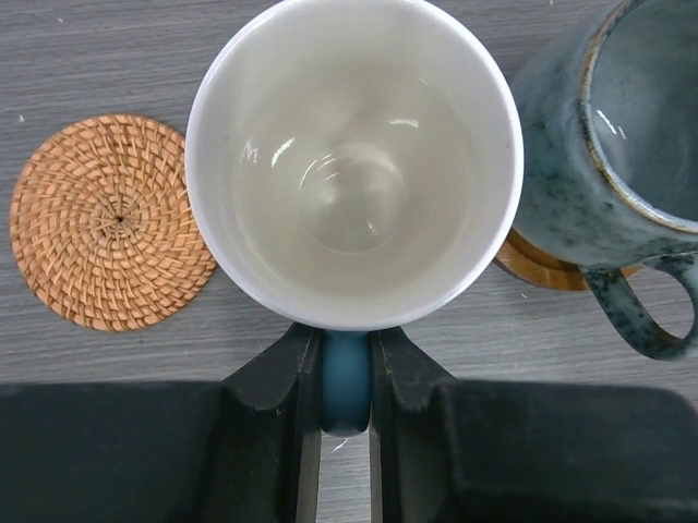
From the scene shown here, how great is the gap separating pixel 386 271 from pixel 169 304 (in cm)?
12.8

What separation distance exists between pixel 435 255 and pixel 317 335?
0.128 feet

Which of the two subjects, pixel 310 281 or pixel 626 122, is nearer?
pixel 310 281

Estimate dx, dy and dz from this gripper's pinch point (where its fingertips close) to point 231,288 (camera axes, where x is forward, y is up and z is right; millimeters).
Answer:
(65, 4, -57)

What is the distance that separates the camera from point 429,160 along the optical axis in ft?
0.432

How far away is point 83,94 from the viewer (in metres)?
0.215

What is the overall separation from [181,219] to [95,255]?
0.046 m

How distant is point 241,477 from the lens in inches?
1.81

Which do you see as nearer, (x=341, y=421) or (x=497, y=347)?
(x=341, y=421)

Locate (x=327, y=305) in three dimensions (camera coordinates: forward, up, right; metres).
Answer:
(0.110, -0.011, -0.005)

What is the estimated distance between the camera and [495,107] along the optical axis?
10.3 centimetres

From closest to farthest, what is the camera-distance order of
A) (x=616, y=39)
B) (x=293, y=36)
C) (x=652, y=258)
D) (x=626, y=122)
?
(x=293, y=36) → (x=652, y=258) → (x=616, y=39) → (x=626, y=122)

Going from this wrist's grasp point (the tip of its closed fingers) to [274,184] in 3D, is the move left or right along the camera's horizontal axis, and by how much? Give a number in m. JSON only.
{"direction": "left", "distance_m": 0.020}

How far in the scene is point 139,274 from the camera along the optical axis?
20.9 centimetres

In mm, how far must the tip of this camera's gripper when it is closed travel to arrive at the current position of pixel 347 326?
47

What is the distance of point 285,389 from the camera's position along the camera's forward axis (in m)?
0.075

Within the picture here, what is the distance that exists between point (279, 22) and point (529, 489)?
0.107 m

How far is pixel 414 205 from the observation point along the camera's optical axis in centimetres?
14.1

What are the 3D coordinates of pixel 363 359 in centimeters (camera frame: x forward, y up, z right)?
(11.1, -2.5, 0.4)

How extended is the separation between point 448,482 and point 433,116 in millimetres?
106

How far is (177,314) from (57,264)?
0.063 metres

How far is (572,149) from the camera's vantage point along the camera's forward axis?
12.8cm

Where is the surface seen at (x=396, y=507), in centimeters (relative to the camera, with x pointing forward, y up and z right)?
(6.8, -3.9, 0.8)

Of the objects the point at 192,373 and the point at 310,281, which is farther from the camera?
the point at 192,373

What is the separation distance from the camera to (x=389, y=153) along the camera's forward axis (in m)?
0.142

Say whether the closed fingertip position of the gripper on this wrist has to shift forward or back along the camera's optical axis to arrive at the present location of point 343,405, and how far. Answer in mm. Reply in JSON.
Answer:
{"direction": "back", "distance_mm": 43}

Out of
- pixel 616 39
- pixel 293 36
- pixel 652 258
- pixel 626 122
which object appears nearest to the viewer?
pixel 293 36
